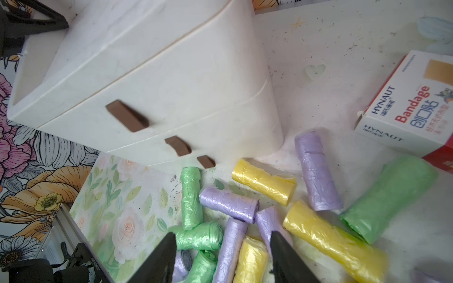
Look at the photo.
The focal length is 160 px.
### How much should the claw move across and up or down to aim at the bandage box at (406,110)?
Adjust 0.218 meters to the right and 0.040 meters up.

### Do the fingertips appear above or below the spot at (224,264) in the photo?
The fingertips appear above the spot at (224,264) in the photo.

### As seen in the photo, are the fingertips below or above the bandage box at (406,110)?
In the photo, the fingertips are below the bandage box at (406,110).

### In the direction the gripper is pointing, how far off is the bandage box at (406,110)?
About 0.126 meters along the axis.

